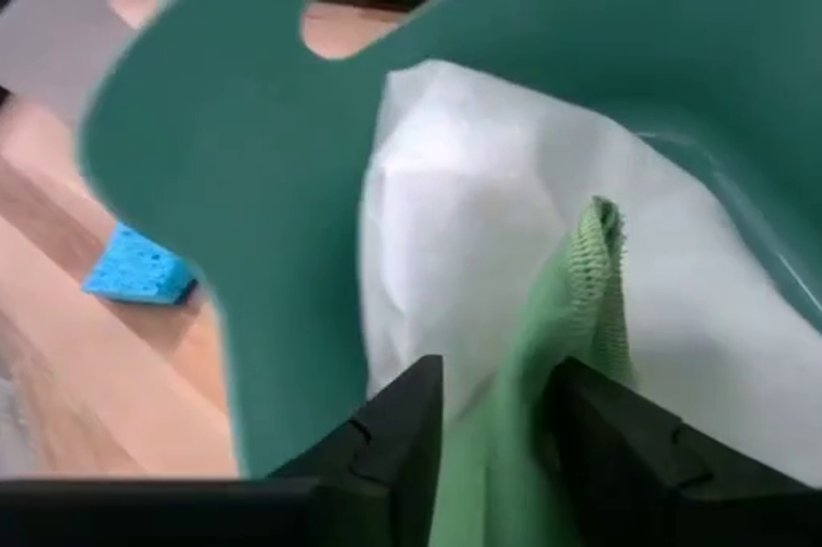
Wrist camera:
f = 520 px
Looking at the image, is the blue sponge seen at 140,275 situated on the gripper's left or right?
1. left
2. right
1. left
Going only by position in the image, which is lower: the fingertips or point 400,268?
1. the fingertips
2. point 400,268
1. the fingertips
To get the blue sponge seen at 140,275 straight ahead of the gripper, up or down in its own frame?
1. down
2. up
1. down
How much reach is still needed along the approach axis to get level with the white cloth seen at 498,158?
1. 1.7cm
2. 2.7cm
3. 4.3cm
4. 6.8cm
3. 4.3cm
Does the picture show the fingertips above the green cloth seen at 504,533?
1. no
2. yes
2. yes
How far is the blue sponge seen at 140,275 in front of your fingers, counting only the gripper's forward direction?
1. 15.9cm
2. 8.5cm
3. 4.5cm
1. 15.9cm
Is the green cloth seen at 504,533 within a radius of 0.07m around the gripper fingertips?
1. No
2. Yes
2. Yes
